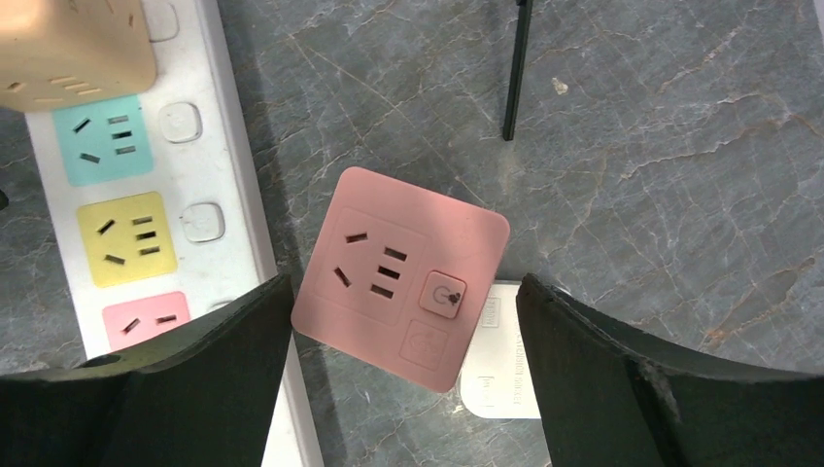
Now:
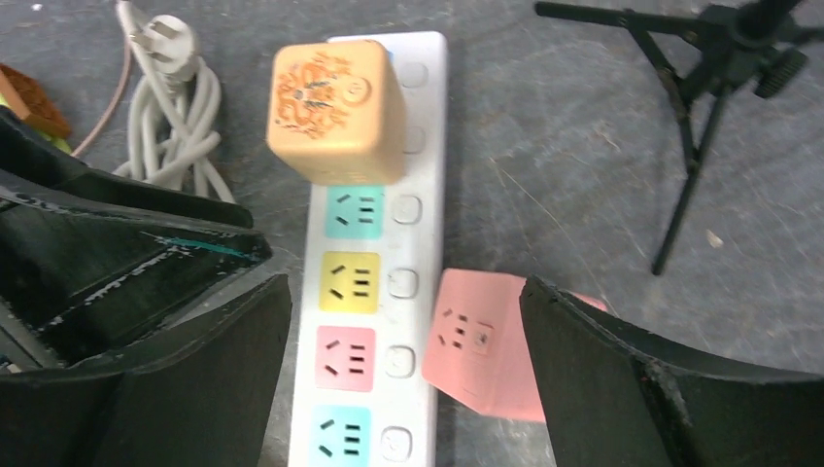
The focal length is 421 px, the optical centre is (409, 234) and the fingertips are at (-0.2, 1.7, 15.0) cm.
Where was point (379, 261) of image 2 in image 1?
[161, 201]
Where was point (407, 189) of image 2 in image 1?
[172, 93]
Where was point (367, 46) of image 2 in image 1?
out of view
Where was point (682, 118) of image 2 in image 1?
out of view
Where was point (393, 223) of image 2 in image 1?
[165, 145]
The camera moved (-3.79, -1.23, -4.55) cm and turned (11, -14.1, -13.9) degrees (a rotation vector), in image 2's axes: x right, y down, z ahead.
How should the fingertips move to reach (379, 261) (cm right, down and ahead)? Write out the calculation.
Match in image 1: (161, 201)
Lens distortion: small
With the camera's turn undone = (161, 201) rotated by (-11, 14.1, 13.9) degrees = (290, 240)
Disparity in x = 290 - 379 = -89 px
Pixels from centre = 290 - 409 = -119 px
Depth = (focal length * move right - pixels from centre * move ahead) / disparity = (421 * (-3.79) - (-119) * (-4.55)) / (-89) = (-1595.59 - 541.45) / (-89) = -2137.04 / (-89) = 24.0 cm
Right of the camera = (x - centre x) * depth / focal length = (379 - 409) * 24.0 / 421 = -1.7 cm
Down from the camera = (y - centre y) * depth / focal length = (261 - 234) * 24.0 / 421 = 1.5 cm
From the fingertips = (right, down, depth) - fingertips = (-1.7, 1.5, 24.0) - (-0.2, 1.7, 15.0) = (-1.5, -0.2, 9.0) cm
Between the fingers? no
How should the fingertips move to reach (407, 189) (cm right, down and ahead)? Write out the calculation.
Match in image 1: (172, 93)
Lens distortion: small
With the camera's turn undone = (172, 93) rotated by (-11, 14.1, 13.9) degrees = (326, 153)
Disparity in x = 326 - 407 = -81 px
Pixels from centre = 326 - 409 = -83 px
Depth = (focal length * move right - pixels from centre * move ahead) / disparity = (421 * (-3.79) - (-83) * (-4.55)) / (-81) = (-1595.59 - 377.65) / (-81) = -1973.24 / (-81) = 24.4 cm
Right of the camera = (x - centre x) * depth / focal length = (407 - 409) * 24.4 / 421 = -0.1 cm
Down from the camera = (y - centre y) * depth / focal length = (189 - 234) * 24.4 / 421 = -2.6 cm
From the fingertips = (right, down, depth) - fingertips = (-0.1, -2.6, 24.4) - (-0.2, 1.7, 15.0) = (0.1, -4.3, 9.4) cm
Between the fingers? no
